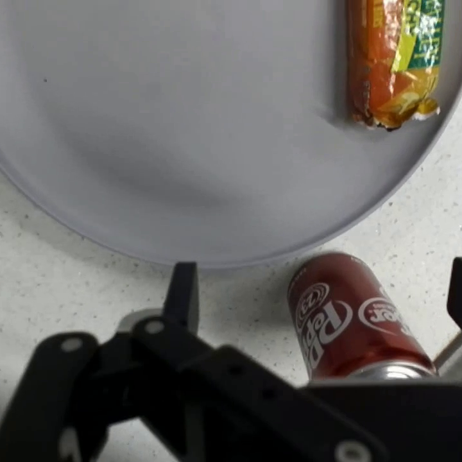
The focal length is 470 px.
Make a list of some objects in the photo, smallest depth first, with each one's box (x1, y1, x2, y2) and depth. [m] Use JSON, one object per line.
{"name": "orange snack bar", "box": [346, 0, 445, 130], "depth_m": 0.220}
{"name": "red soda can", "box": [287, 253, 436, 380], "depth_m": 0.224}

